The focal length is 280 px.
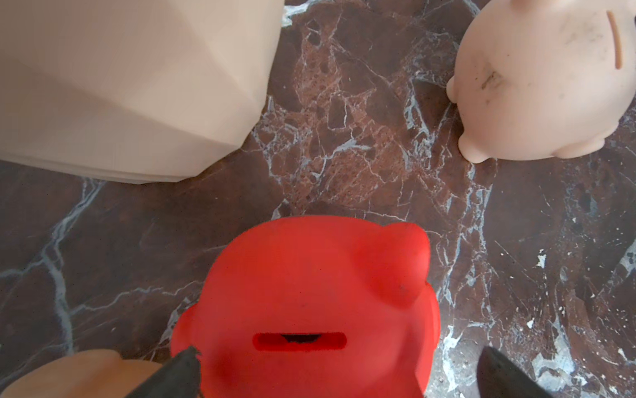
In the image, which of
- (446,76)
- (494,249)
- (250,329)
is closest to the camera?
(250,329)

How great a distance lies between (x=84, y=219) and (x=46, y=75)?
0.16 m

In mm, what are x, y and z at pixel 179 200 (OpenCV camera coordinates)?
(-95, 1, 202)

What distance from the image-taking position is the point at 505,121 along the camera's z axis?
176mm

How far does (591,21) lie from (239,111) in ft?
0.65

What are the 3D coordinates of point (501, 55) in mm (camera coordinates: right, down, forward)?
(115, -84, 169)

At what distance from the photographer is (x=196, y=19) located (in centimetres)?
8.0

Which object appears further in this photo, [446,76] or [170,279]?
[446,76]

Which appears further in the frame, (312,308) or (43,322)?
(43,322)

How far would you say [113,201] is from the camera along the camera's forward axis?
197mm

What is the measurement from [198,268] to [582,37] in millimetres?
264

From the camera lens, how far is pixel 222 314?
105 millimetres

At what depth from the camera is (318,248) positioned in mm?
113

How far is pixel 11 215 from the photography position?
0.19 m

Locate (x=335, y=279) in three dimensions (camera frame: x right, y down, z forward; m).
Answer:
(0.007, 0.029, 0.105)

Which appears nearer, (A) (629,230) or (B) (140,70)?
(B) (140,70)

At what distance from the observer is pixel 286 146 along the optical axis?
219 millimetres

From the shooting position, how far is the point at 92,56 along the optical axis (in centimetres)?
6.9

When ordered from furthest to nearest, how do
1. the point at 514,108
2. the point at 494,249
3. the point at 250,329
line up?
the point at 494,249 → the point at 514,108 → the point at 250,329

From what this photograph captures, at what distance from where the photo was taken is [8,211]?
190mm

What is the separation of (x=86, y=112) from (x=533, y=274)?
0.29m

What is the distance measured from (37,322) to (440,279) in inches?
10.55

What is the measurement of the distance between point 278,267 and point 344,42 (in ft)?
0.67
